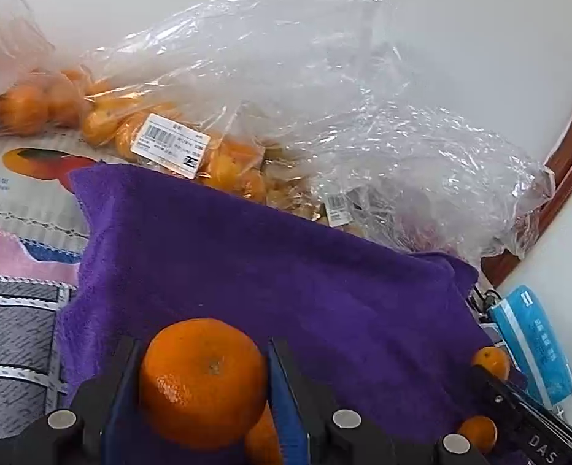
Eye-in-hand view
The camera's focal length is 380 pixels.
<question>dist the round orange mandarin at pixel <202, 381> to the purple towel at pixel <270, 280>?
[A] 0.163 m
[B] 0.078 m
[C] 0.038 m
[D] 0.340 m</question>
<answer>[A] 0.163 m</answer>
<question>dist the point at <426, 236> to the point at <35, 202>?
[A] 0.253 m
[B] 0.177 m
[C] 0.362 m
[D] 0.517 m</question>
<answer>[C] 0.362 m</answer>
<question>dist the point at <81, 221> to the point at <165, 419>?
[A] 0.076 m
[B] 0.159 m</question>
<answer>[B] 0.159 m</answer>
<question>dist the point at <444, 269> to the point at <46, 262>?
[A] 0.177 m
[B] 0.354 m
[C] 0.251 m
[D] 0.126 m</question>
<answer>[B] 0.354 m</answer>
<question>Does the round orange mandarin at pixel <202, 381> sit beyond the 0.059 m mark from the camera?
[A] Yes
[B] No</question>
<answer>[A] Yes</answer>
